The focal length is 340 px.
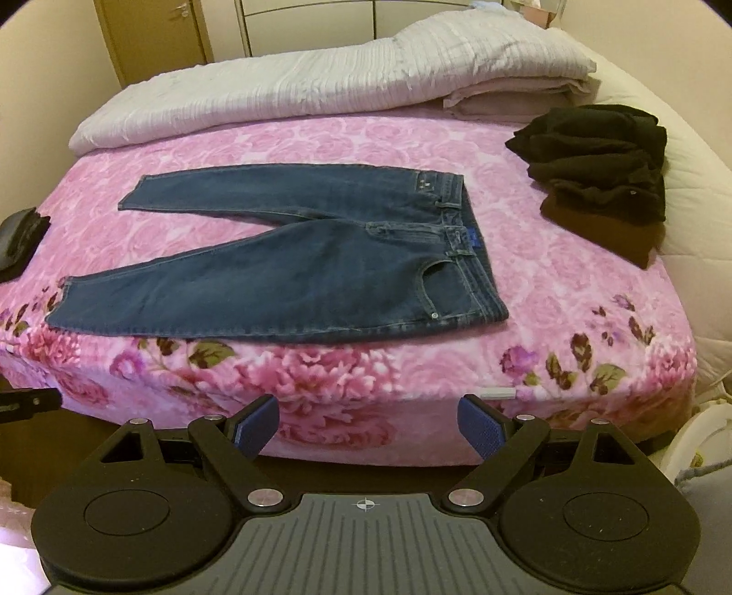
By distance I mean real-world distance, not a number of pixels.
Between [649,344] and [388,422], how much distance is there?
0.483 m

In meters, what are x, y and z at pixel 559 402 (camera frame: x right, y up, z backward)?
(0.287, -0.123, -0.451)

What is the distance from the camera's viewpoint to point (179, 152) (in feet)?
2.889

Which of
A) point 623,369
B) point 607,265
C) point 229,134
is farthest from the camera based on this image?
point 229,134

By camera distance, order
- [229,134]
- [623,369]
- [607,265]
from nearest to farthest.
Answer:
[623,369], [607,265], [229,134]

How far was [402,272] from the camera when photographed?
1.761 ft

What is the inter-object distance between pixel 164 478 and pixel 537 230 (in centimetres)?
71.4

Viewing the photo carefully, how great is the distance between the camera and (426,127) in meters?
0.860

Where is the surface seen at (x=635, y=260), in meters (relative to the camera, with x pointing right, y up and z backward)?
(0.554, 0.123, -0.547)

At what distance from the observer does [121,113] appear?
908mm

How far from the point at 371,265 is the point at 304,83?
0.733m

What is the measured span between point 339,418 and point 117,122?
4.392 ft

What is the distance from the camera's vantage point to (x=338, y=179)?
0.702 m

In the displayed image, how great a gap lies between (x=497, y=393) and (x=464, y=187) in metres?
0.456

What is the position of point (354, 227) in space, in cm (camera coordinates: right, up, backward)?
(-2.4, 16.5, -59.8)

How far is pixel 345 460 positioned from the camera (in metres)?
0.650

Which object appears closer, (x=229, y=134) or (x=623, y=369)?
(x=623, y=369)

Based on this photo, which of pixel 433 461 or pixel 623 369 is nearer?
pixel 623 369

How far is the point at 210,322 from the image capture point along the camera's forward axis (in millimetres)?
516

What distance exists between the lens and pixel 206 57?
1697mm

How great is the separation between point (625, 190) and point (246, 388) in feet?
2.621

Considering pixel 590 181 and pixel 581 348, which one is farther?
pixel 590 181

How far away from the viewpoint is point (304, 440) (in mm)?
587
